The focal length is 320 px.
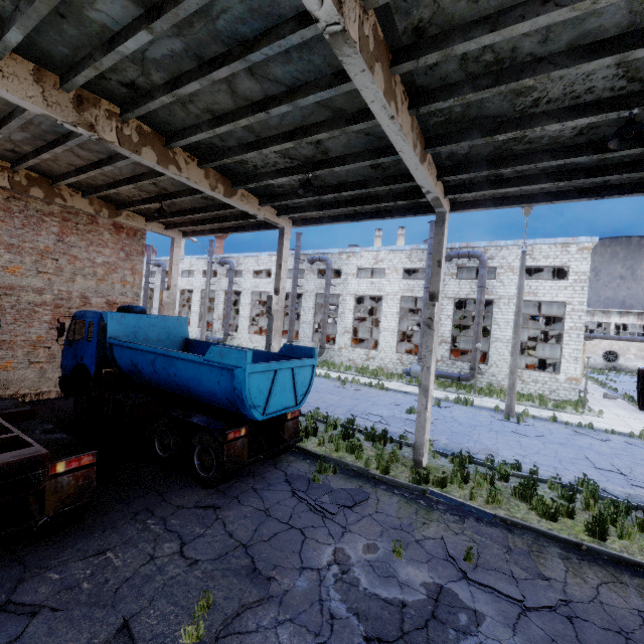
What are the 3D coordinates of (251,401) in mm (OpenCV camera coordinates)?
(-1532, 1727, 6953)

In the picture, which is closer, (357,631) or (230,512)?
(357,631)

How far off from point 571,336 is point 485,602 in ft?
75.8

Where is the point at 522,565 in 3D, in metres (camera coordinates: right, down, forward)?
(3.58, 4.33, 5.73)

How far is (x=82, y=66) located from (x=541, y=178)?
9.96m

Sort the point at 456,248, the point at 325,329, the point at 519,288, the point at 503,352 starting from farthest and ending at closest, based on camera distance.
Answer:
1. the point at 325,329
2. the point at 456,248
3. the point at 503,352
4. the point at 519,288

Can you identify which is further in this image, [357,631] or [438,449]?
[438,449]

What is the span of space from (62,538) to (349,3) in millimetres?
9021

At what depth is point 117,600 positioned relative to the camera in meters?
4.35

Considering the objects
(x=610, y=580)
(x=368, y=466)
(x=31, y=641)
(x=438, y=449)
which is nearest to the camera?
(x=31, y=641)

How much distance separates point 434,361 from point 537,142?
5.86m

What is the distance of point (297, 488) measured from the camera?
7676 mm

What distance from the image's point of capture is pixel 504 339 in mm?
24406

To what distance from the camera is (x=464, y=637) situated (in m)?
4.29

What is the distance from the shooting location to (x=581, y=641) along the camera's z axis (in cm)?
438

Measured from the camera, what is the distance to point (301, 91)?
605 centimetres

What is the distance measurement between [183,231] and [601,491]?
19.2m

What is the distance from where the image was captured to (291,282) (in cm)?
3503

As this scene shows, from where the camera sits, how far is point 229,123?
702cm

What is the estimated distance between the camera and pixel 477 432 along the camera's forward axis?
13430 mm

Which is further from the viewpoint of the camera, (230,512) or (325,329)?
(325,329)

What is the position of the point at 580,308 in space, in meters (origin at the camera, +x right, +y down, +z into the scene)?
(17.76, -0.93, 22.16)

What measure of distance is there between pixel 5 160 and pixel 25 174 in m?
0.58
